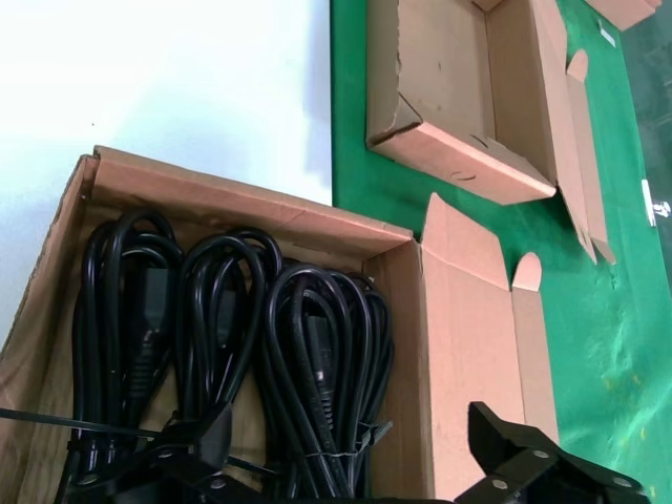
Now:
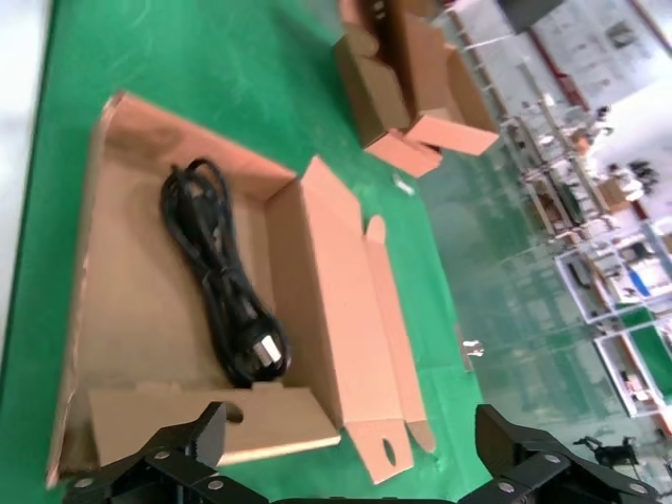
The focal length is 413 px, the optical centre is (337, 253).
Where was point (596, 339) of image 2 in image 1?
out of view
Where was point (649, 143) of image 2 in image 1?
out of view
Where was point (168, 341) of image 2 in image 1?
[422, 94]
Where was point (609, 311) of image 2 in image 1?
out of view
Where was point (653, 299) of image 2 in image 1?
out of view
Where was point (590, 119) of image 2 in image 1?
out of view
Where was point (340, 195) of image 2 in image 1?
[555, 16]
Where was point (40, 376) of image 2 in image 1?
[352, 86]
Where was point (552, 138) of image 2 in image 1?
out of view
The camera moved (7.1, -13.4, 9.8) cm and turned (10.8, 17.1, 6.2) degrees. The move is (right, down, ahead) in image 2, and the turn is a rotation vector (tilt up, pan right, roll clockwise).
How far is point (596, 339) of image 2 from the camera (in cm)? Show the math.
Same point in image 1: out of view, so can't triangulate
Depth by eye ≈ 399.0 cm
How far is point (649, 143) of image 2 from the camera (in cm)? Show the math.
Same point in image 1: out of view, so can't triangulate
Depth by eye ≈ 458.8 cm
